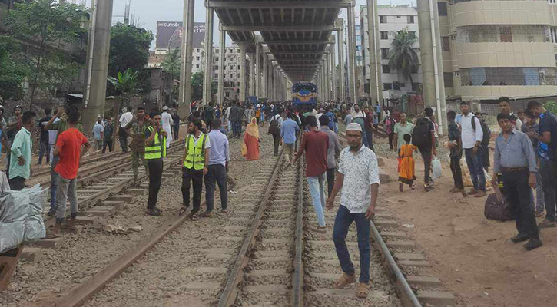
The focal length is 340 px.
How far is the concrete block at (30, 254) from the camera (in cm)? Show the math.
Endpoints: (20, 254), (41, 254)
Real size ≈ 27.9 cm
Size in pixels = 41 - 20 = 21 px
Depth = focal length · real size / size in pixels = 340 · 27.9 / 21 = 451.7 cm
